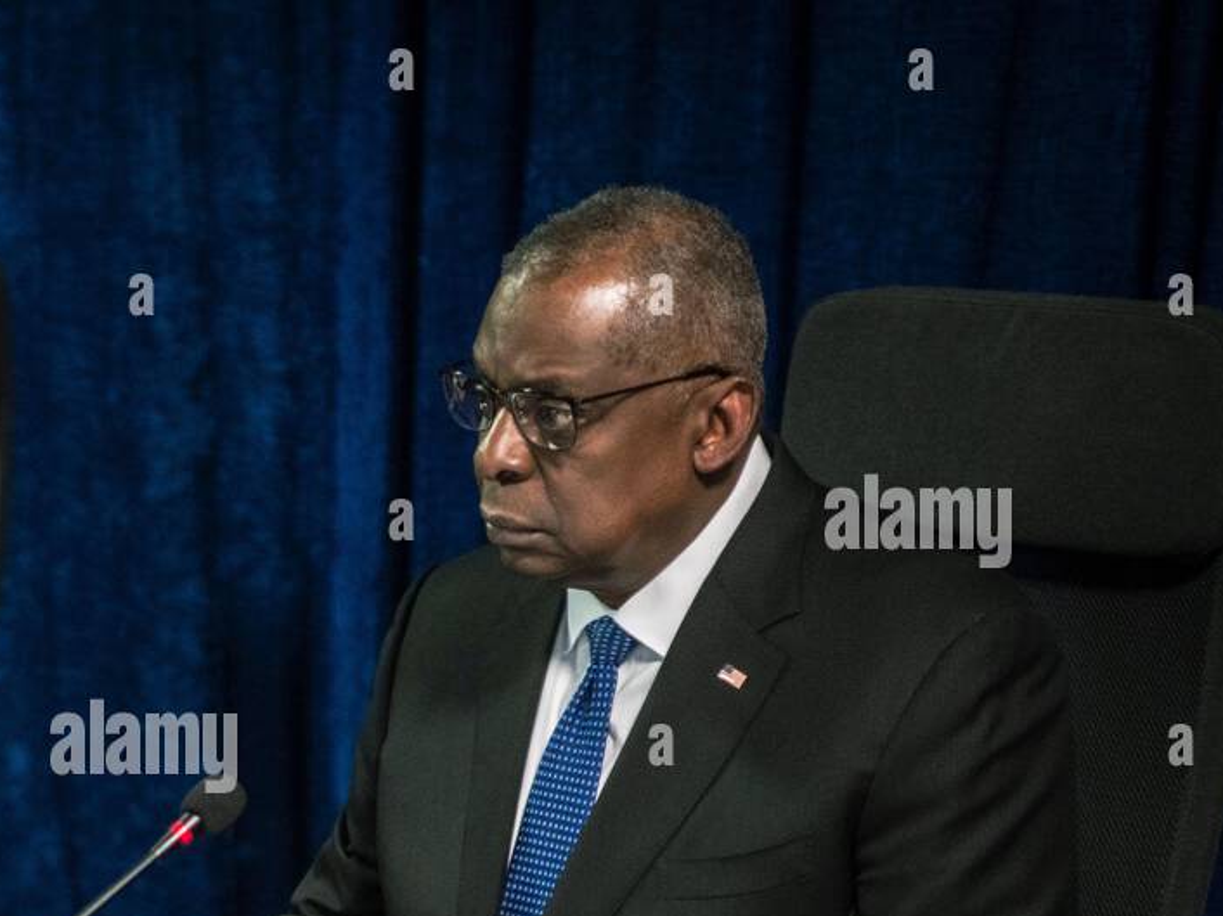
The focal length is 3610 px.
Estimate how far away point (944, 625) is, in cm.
225.9
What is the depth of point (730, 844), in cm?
227.6
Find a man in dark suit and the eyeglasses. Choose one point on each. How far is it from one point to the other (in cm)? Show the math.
Man in dark suit: at (667, 866), depth ≈ 228.7 cm
Eyeglasses: at (534, 404), depth ≈ 232.3 cm
Offset in the image plane ≈ 30.7 cm
Depth offset = 232.3 − 228.7 = 3.6 cm
Total distance = √(offset in the image plane² + depth offset²) = √(30.7² + 3.6²) = 30.9 cm
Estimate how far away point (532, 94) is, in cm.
321.5
